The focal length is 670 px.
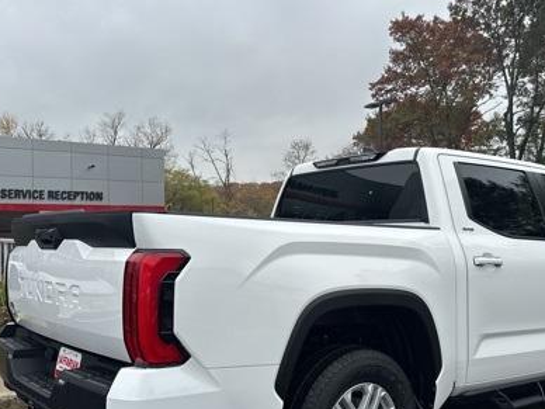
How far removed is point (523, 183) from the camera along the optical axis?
4.53 meters

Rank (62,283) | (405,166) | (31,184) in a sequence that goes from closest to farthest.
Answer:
(62,283) → (405,166) → (31,184)

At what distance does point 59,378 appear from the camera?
10.4 feet

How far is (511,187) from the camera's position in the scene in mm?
4431

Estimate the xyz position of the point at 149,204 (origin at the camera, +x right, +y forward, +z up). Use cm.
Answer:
(-643, 3572, -2)

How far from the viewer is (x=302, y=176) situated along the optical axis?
16.5ft

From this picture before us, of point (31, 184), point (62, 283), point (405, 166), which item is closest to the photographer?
point (62, 283)

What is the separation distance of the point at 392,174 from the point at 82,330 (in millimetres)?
2135

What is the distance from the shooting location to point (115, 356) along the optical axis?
2.89 m

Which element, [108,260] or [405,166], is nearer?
[108,260]

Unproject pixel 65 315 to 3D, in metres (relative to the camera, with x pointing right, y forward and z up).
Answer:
(-0.98, 3.22, -0.53)

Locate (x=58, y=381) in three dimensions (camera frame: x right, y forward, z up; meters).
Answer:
(-0.98, 3.13, -0.82)

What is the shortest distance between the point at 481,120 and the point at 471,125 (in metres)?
0.94

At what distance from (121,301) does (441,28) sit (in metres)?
31.3

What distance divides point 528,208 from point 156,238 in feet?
9.17

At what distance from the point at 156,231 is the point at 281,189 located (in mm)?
2508

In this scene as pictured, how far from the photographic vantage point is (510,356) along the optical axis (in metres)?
3.91

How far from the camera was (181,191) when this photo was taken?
63.2 meters

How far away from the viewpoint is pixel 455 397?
3.75 meters

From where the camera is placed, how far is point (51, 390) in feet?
11.0

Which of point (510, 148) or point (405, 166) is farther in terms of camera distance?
point (510, 148)

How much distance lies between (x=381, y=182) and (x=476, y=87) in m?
29.4

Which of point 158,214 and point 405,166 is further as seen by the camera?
point 405,166
